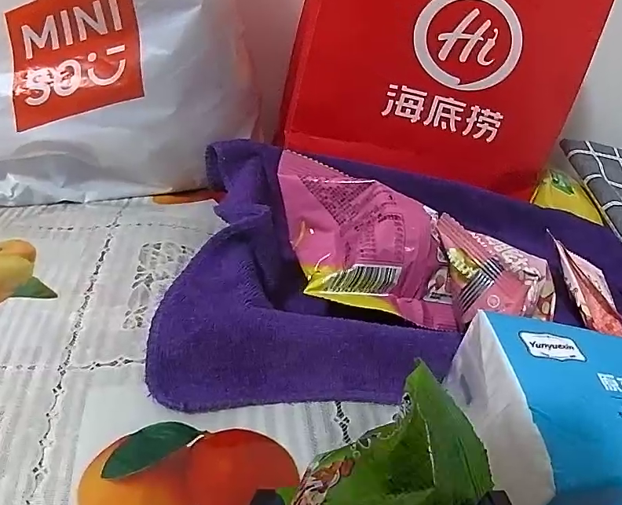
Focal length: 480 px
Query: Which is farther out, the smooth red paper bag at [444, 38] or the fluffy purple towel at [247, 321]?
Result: smooth red paper bag
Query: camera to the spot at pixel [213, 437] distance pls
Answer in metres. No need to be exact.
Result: 0.17
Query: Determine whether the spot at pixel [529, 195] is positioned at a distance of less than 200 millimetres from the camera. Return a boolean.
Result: false
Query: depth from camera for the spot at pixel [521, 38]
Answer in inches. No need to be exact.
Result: 13
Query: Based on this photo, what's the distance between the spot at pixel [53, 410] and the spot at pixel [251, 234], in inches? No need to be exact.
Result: 5
